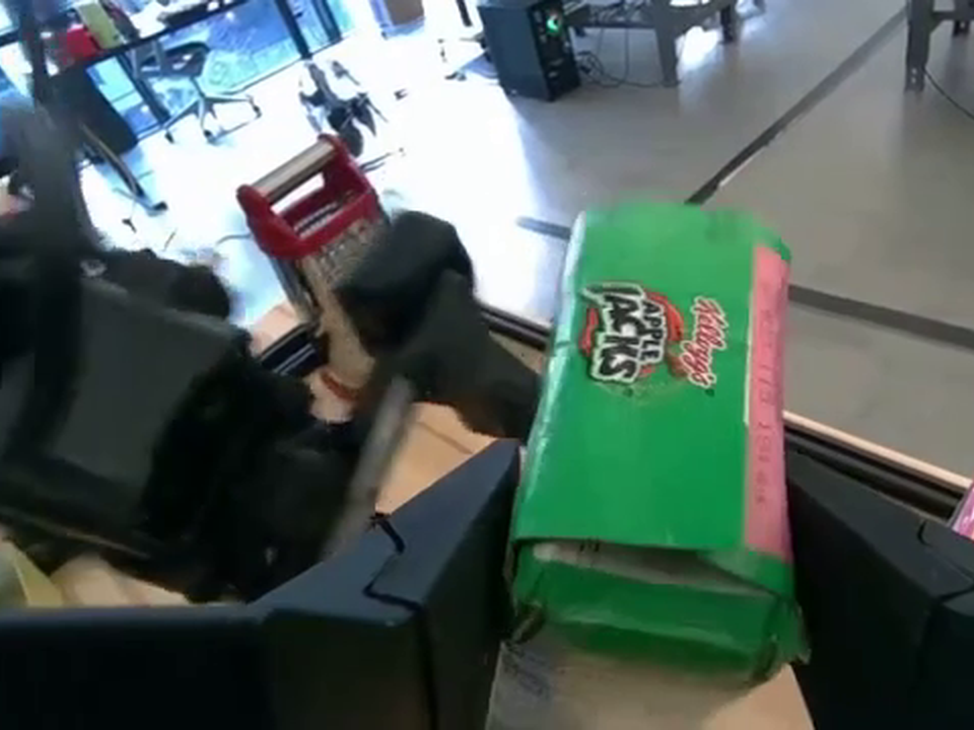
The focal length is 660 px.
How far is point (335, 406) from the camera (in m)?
0.717
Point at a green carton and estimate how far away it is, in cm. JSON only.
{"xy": [652, 520], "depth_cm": 7.5}
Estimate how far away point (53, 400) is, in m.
0.125
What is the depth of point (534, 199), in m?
2.780
